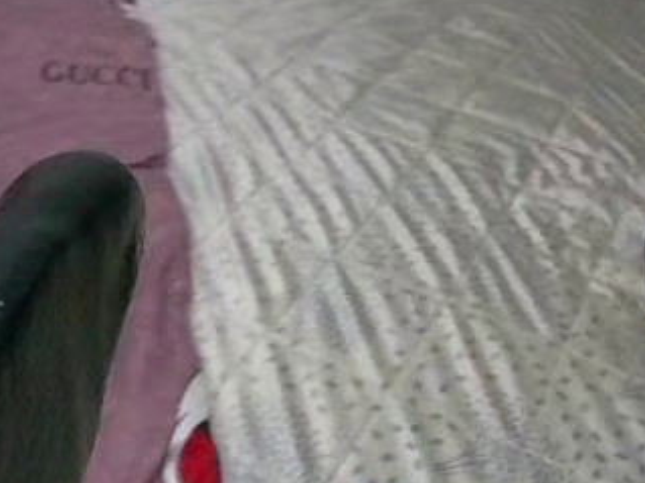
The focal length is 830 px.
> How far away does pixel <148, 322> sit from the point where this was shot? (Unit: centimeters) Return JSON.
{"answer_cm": 51.1}
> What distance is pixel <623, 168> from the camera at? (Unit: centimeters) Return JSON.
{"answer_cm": 75.9}
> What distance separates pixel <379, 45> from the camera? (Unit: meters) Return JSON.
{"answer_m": 0.884}
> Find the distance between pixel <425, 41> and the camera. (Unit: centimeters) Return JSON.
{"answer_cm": 90.8}
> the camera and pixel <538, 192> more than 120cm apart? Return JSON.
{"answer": false}
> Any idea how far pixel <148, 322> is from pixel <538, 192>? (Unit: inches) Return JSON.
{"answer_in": 14.5}
